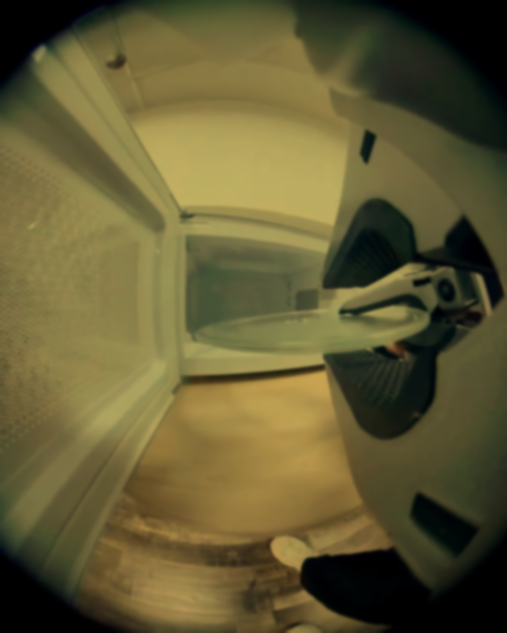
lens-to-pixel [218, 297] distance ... 44.4cm
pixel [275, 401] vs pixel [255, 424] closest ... Pixel [255, 424]
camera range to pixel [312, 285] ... 35.1cm
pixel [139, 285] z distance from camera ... 11.5cm
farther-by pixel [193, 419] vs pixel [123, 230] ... 5.1cm
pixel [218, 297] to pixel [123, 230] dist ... 35.8cm
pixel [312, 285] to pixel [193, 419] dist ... 35.7cm
